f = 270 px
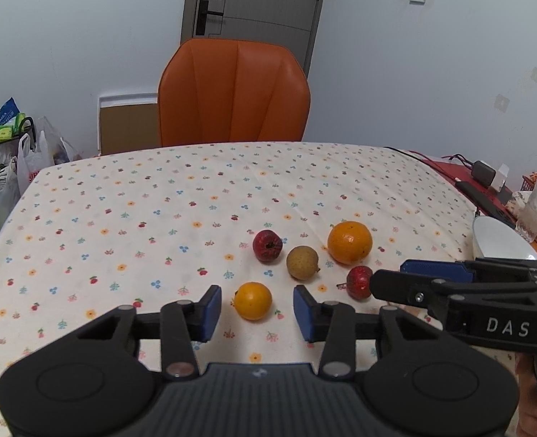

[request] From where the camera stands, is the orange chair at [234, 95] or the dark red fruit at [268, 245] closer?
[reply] dark red fruit
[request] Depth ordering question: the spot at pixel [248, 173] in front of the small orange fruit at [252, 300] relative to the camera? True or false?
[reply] False
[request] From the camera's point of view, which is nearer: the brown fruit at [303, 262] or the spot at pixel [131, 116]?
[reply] brown fruit at [303, 262]
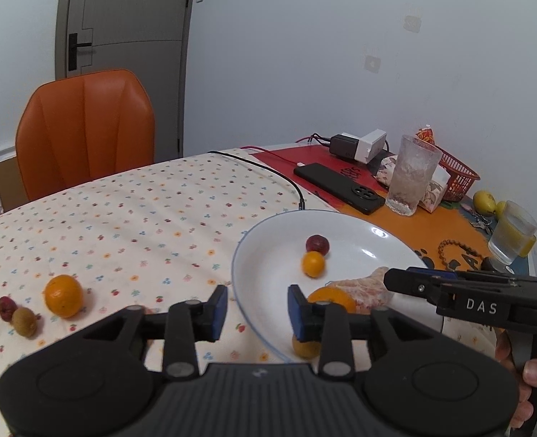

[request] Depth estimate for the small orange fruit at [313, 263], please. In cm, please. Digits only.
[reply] 26.0
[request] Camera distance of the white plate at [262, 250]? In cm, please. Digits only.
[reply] 26.3
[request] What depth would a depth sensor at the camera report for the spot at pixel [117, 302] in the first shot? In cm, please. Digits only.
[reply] 16.3
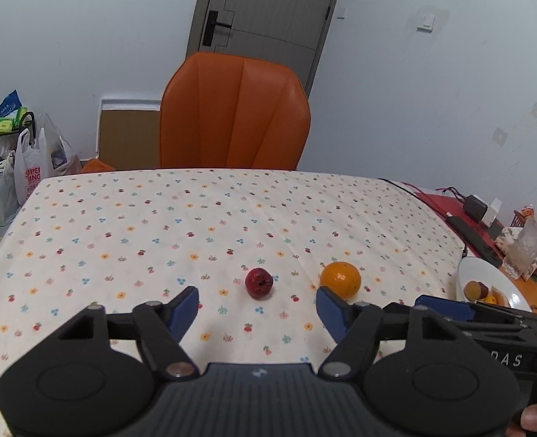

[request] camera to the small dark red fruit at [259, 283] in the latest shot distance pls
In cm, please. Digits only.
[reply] 22.5
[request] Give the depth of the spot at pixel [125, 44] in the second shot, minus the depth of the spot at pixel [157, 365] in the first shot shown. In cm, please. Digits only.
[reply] 109.7
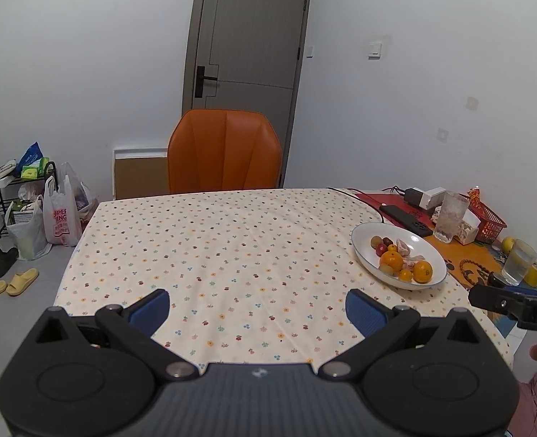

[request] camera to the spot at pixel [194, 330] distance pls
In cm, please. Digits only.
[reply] 30.1
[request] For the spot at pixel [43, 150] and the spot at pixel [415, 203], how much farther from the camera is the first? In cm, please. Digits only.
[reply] 63.5
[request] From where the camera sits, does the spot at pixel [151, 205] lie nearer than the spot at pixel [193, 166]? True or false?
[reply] True
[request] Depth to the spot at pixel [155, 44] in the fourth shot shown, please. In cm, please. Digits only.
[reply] 145.3
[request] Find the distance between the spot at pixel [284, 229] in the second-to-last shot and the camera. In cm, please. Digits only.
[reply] 32.4
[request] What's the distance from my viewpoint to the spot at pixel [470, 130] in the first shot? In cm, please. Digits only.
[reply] 75.8
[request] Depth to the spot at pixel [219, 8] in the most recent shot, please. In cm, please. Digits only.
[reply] 146.6
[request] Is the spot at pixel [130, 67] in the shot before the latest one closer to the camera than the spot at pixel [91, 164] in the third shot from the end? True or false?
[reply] False
